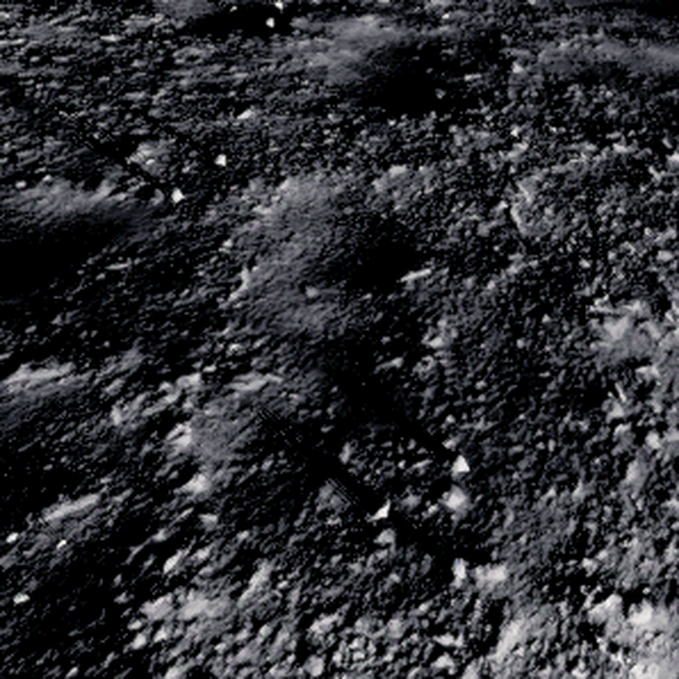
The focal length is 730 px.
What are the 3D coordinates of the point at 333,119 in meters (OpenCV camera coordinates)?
(-0.02, -1.03, 3.24)

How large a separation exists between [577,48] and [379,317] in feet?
9.93

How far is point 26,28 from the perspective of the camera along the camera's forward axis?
3336mm

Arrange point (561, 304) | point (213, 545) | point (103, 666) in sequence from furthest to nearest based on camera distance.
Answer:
point (561, 304) > point (213, 545) > point (103, 666)

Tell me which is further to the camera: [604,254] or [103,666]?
[604,254]

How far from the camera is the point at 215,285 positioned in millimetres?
2377

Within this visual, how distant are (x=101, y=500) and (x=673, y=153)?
3.13 m

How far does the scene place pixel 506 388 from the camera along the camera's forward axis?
2.26 m

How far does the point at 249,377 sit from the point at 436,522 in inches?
25.5

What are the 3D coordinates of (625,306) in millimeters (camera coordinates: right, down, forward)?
(1042, -134, 2624)

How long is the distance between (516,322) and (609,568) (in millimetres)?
843

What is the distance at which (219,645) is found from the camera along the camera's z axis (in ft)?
5.43

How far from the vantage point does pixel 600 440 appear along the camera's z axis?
2.18m

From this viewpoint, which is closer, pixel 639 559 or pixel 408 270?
pixel 639 559

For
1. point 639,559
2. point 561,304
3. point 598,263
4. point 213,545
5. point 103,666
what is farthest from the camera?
point 598,263

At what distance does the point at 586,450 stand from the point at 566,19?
3758 mm

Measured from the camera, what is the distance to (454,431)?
2.12m

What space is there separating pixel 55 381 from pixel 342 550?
881 mm

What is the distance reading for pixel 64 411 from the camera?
1.98m

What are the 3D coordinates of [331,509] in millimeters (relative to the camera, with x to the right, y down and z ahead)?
(-14, 397, 1900)

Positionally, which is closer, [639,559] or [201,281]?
[639,559]

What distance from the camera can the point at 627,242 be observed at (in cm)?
291

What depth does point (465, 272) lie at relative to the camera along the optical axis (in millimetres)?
2616
